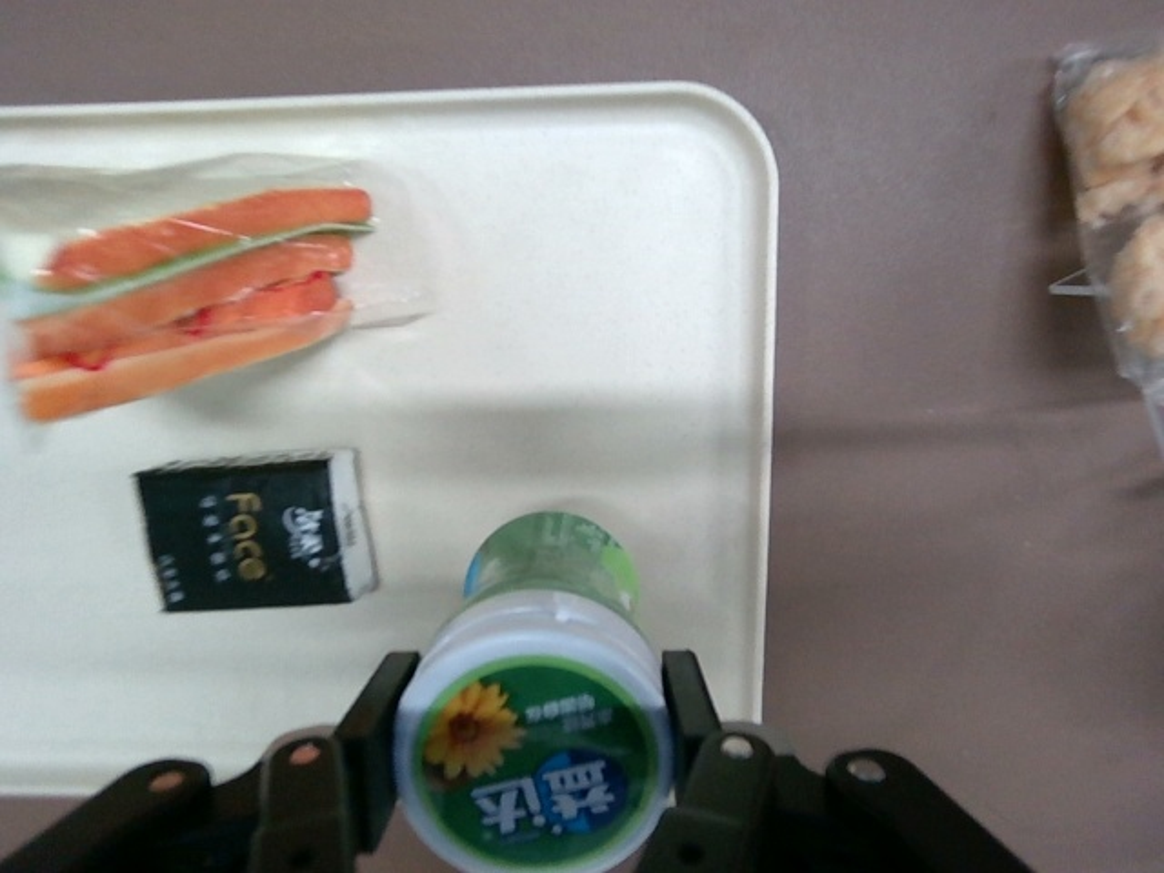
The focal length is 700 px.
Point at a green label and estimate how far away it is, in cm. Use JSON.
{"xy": [535, 755], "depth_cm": 13.0}
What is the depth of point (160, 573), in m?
0.25
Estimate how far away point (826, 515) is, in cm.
26.1
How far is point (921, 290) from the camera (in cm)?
24.3
